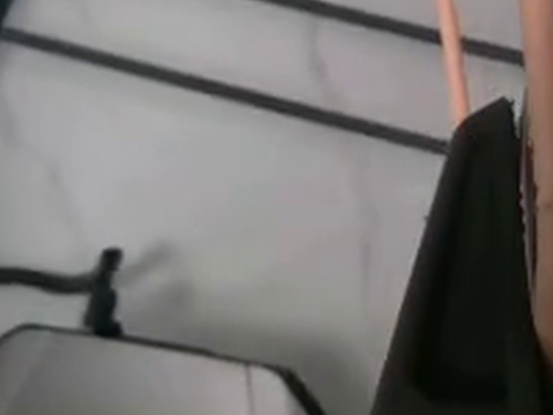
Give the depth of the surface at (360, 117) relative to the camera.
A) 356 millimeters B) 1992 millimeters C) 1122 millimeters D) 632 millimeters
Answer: C
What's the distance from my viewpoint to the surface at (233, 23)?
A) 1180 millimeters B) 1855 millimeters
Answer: A
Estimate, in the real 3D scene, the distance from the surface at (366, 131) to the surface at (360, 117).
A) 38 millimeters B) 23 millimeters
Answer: B
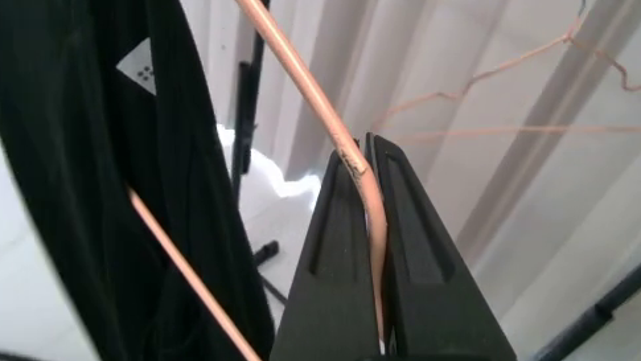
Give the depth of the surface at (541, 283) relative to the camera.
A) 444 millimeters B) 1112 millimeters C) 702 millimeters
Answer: B
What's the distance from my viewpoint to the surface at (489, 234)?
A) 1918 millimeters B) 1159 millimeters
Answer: B
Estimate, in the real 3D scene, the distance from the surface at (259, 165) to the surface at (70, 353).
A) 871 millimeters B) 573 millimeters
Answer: A
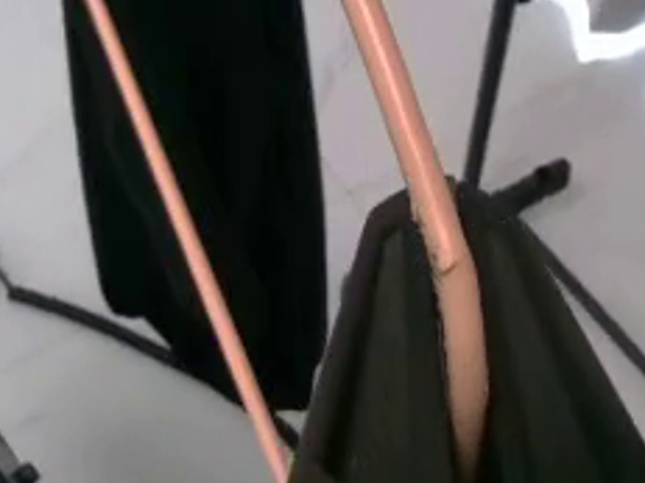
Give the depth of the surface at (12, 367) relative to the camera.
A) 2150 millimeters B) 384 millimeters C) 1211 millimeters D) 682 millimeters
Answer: C
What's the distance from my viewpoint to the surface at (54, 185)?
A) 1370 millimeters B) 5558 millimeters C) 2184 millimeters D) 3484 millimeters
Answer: A
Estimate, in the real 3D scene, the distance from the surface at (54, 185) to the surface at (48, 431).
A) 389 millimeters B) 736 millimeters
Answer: A
